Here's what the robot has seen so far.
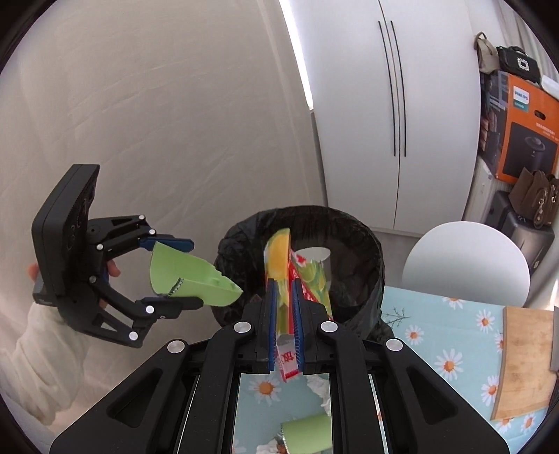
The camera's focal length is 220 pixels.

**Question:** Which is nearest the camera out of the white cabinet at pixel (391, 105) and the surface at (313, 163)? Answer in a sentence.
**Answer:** Between the white cabinet at pixel (391, 105) and the surface at (313, 163), the lens is nearest to the white cabinet at pixel (391, 105).

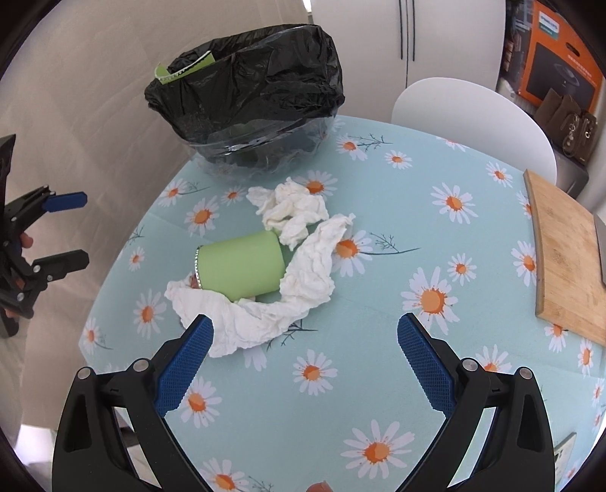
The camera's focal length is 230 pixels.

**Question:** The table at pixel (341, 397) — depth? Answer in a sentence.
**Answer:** The table at pixel (341, 397) appears at a camera distance of 176 mm.

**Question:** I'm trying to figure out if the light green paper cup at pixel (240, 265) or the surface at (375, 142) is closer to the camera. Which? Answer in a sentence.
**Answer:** Weighing the light green paper cup at pixel (240, 265) against the surface at (375, 142) for camera distance, the nearer is the light green paper cup at pixel (240, 265).

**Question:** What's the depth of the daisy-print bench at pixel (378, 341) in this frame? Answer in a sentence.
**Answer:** The camera sees the daisy-print bench at pixel (378, 341) at a depth of 194 mm.

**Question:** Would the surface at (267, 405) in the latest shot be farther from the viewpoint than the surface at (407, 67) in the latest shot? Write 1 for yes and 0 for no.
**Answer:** 0

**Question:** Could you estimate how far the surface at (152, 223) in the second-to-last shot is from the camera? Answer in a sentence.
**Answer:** The camera is separated from the surface at (152, 223) in the second-to-last shot by 445 mm.

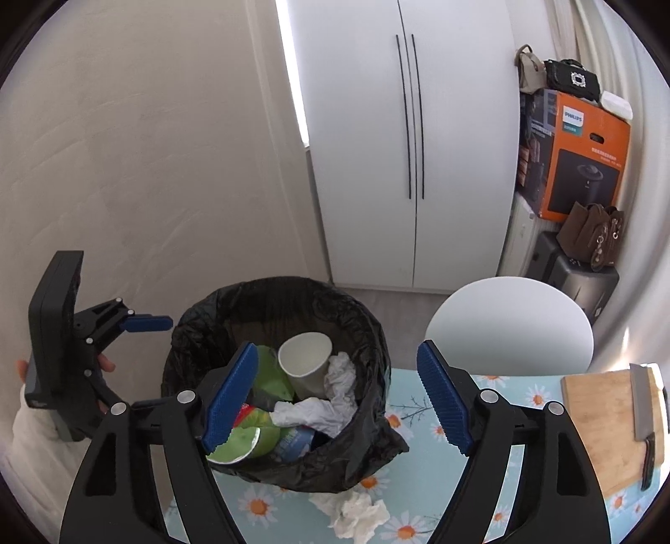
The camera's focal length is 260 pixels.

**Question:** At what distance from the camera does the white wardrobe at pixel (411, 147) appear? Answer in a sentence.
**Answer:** From the lens, the white wardrobe at pixel (411, 147) is about 1006 mm away.

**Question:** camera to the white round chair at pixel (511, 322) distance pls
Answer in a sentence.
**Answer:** The camera is separated from the white round chair at pixel (511, 322) by 404 mm.

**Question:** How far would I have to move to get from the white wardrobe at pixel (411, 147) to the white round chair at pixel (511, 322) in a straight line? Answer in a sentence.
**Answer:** The direct distance between the white wardrobe at pixel (411, 147) and the white round chair at pixel (511, 322) works out to 901 mm.

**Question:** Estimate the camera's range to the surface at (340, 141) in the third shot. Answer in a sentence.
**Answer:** As far as I can tell, the surface at (340, 141) in the third shot is 1081 mm from the camera.

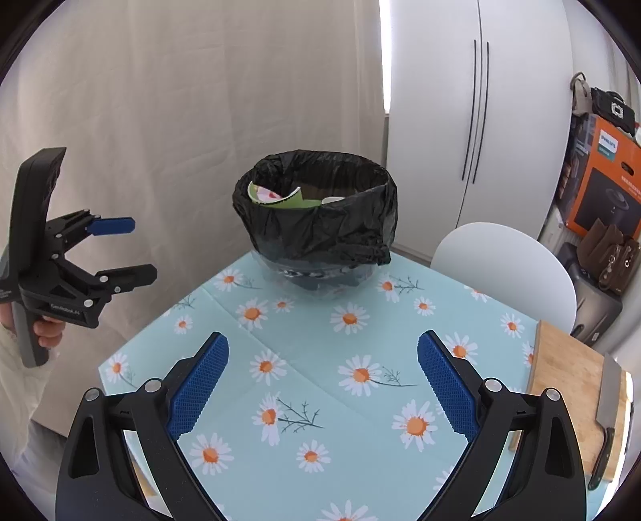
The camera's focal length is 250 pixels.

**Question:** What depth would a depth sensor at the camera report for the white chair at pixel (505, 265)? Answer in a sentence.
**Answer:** The white chair at pixel (505, 265) is at a depth of 429 mm.

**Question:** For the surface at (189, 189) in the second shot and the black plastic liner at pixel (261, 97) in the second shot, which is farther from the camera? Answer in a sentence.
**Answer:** Between the surface at (189, 189) in the second shot and the black plastic liner at pixel (261, 97) in the second shot, the greater distance from the camera belongs to the surface at (189, 189) in the second shot.

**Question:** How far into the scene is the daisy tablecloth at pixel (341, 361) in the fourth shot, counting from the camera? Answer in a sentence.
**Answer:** From the lens, the daisy tablecloth at pixel (341, 361) in the fourth shot is about 328 mm away.

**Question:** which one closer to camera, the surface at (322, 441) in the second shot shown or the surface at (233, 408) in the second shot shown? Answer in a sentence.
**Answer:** Looking at the surface at (322, 441) in the second shot shown and the surface at (233, 408) in the second shot shown, what sits nearer the lens is the surface at (322, 441) in the second shot shown.

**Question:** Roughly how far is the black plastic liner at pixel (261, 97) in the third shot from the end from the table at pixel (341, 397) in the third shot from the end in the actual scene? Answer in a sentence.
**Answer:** The black plastic liner at pixel (261, 97) in the third shot from the end and the table at pixel (341, 397) in the third shot from the end are 277 mm apart.

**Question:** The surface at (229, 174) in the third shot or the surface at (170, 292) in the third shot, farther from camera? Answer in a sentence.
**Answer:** Checking the surface at (229, 174) in the third shot against the surface at (170, 292) in the third shot, the farther from the camera turns out to be the surface at (229, 174) in the third shot.

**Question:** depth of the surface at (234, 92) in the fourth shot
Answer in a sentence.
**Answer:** As far as I can tell, the surface at (234, 92) in the fourth shot is 506 mm from the camera.

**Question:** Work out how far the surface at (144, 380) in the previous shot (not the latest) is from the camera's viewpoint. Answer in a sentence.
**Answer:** The depth of the surface at (144, 380) in the previous shot (not the latest) is 413 mm.

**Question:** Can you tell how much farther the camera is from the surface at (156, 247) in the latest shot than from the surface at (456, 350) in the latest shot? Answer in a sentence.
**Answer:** The surface at (156, 247) in the latest shot is more remote from the camera than the surface at (456, 350) in the latest shot by 204 mm.

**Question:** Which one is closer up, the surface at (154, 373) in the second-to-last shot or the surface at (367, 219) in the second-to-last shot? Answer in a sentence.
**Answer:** Between the surface at (367, 219) in the second-to-last shot and the surface at (154, 373) in the second-to-last shot, the nearer to the camera turns out to be the surface at (154, 373) in the second-to-last shot.

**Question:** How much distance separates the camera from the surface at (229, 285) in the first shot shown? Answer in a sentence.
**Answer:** The surface at (229, 285) in the first shot shown has a depth from the camera of 203 mm.

